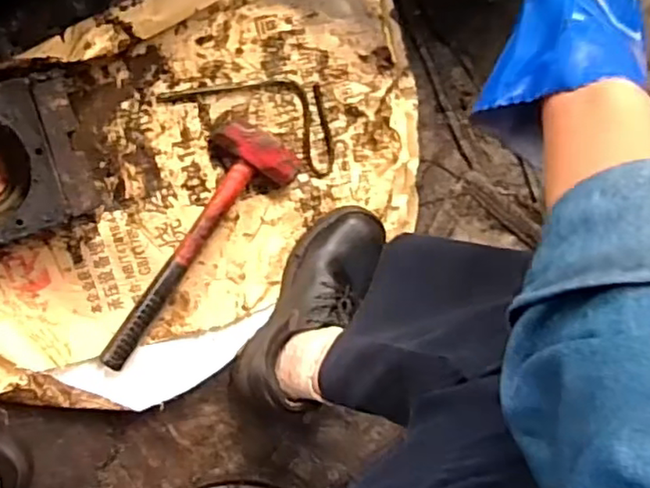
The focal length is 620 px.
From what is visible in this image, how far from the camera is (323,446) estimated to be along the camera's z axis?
820 millimetres

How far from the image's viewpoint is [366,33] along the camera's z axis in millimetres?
743

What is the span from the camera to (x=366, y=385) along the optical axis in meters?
0.588

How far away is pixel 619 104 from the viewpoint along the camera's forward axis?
0.405 metres

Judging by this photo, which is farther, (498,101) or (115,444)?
(115,444)

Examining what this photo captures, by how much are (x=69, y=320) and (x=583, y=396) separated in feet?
1.859

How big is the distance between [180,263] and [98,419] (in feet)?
0.743

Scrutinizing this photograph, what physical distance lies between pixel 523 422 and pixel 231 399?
49.0 cm

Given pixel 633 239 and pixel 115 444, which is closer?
pixel 633 239

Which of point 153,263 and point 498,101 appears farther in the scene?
point 153,263

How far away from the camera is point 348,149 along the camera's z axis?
2.594 ft

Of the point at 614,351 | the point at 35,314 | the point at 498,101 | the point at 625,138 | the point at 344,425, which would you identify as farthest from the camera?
the point at 344,425

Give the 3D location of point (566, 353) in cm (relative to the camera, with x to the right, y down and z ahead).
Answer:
(10.8, 5.1, 31.8)

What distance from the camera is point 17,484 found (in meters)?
0.662

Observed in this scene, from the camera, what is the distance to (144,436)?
29.65 inches

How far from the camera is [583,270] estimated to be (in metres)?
0.334

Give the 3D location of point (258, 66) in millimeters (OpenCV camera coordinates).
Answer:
(-82, -211, 730)

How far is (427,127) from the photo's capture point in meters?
0.820

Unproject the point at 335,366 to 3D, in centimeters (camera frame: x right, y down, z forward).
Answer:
(0.6, 12.0, 62.6)

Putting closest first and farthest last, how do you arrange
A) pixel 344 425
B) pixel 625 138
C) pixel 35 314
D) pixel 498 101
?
pixel 625 138
pixel 498 101
pixel 35 314
pixel 344 425

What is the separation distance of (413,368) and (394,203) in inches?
12.21

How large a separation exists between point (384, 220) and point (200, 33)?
0.320m

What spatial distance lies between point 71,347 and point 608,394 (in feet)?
1.896
